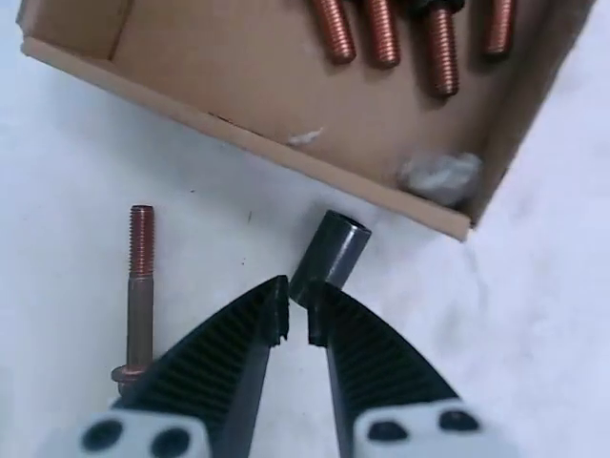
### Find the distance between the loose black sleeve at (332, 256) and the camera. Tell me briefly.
Approximately 15.1 cm.

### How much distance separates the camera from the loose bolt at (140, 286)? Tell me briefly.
The depth is 17.3 cm.

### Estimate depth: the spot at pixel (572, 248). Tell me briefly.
Somewhere near 14.5 cm.

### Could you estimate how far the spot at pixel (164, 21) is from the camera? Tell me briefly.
Its depth is about 17.1 cm.

